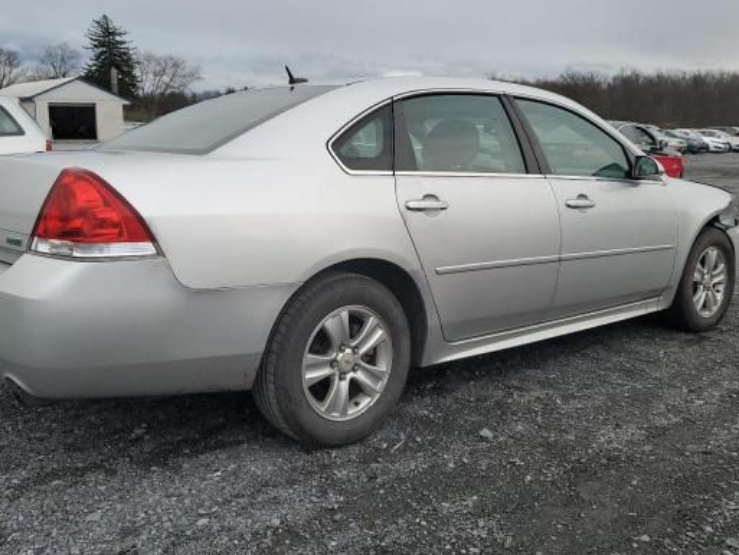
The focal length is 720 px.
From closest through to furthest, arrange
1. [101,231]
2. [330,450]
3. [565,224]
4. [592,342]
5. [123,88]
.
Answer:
[101,231] → [330,450] → [565,224] → [592,342] → [123,88]

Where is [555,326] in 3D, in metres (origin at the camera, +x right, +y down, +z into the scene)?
(0.96, 0.25, 3.71)

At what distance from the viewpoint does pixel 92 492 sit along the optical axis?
2.50m

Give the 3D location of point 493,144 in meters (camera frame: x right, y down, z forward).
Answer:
(0.60, -0.64, 3.44)

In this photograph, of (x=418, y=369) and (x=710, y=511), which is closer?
(x=710, y=511)

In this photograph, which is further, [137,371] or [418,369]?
[418,369]

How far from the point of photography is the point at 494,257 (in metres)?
3.23

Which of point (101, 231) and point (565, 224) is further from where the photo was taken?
point (565, 224)

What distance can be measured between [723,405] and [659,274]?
98 cm

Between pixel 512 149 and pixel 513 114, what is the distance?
211 mm

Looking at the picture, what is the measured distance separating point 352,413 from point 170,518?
819 mm

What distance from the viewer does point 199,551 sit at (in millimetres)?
2193

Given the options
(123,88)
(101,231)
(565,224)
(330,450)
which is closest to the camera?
(101,231)

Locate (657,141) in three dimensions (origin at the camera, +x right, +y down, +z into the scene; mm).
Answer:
(5662, -2665, 14121)

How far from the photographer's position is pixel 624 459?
286 cm

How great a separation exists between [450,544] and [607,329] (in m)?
2.81

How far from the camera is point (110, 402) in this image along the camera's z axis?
324 cm

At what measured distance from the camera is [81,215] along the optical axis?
231 cm

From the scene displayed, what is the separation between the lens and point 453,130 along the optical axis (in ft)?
10.9

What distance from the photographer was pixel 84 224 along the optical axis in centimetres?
231

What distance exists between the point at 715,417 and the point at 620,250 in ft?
3.24

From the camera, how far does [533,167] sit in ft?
11.5

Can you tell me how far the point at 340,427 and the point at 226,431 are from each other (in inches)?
20.0
